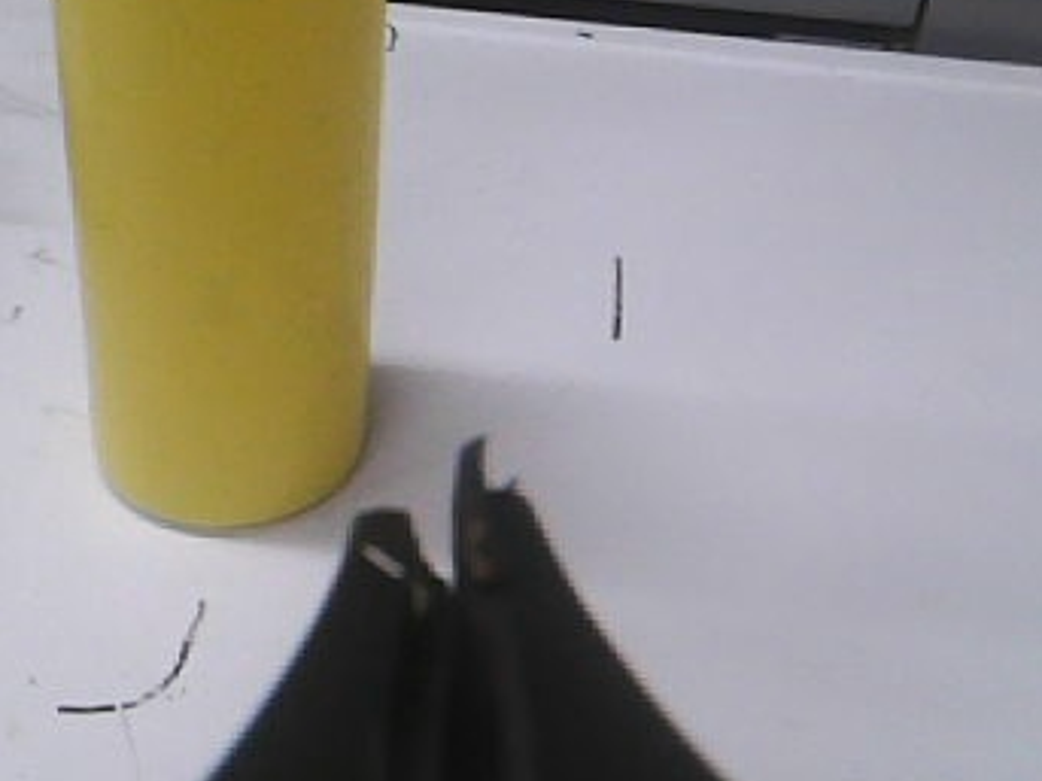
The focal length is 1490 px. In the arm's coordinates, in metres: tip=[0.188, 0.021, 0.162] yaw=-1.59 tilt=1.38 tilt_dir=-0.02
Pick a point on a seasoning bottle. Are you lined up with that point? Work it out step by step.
Seasoning bottle: pixel (220, 92)
Where the gripper would land, going straight down: below the picture
Gap right in the picture ≈ -0.038 m
Gap up in the picture ≈ 0.150 m
Picture right, in the arm's axes = (cos(yaw), sin(yaw)) = (cos(-1.59), sin(-1.59)) = (-0.019, -1.000)
Picture up, in the arm's axes = (-sin(yaw), cos(yaw)) = (1.000, -0.019)
Move = gap right × picture right + gap up × picture up = -0.038 × (-0.019, -1.000) + 0.150 × (1.000, -0.019) = (0.151, 0.035) m
New position = tip + move = (0.188, 0.021) + (0.151, 0.035) = (0.339, 0.056) m
Distance to move = √(0.151² + 0.035²) = 0.155 m
Lined up (within 0.02 m)? 0.155 ≥ 0.02, so no
